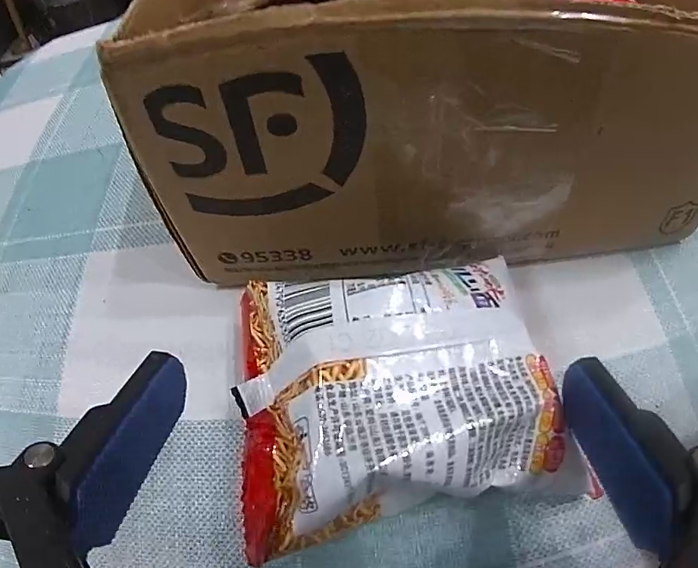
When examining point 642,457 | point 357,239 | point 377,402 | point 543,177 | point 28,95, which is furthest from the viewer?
point 28,95

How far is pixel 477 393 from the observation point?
0.388ft

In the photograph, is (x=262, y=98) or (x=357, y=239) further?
(x=357, y=239)

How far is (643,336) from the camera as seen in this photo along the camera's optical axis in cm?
17.0

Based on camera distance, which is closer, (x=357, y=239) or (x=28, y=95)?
(x=357, y=239)

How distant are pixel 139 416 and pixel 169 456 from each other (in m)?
0.084

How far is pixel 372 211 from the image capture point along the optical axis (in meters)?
0.152

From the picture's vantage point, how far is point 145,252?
8.46 inches

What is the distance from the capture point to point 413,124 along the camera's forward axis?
0.121 metres

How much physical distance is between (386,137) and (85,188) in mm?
207

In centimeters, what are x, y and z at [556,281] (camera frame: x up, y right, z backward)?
(-0.1, 8.9, -18.8)

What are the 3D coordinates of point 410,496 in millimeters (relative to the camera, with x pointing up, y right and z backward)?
(-61, 17, -123)

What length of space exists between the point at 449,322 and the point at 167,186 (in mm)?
97

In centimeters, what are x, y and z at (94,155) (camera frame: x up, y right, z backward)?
(7.7, -16.5, -26.0)

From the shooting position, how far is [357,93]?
112mm

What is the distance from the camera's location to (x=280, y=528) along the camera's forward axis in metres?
0.108

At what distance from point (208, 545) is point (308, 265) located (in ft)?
0.375

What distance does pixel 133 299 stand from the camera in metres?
0.201

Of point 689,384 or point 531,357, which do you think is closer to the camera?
point 531,357

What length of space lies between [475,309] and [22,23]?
236.1 cm

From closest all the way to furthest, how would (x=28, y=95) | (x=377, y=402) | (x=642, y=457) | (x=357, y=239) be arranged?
(x=642, y=457)
(x=377, y=402)
(x=357, y=239)
(x=28, y=95)

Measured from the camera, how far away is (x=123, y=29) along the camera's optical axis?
0.352 feet

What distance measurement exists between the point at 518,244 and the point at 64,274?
0.218m
